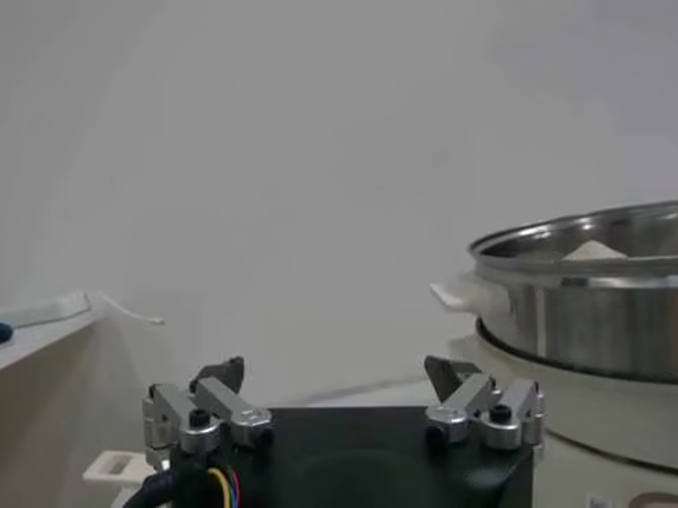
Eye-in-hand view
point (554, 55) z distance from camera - 68.3 cm
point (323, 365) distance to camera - 70.6 cm
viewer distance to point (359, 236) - 69.1 cm
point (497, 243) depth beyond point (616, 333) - 18.0 cm
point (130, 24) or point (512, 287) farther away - Point (130, 24)
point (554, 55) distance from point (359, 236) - 38.4 cm
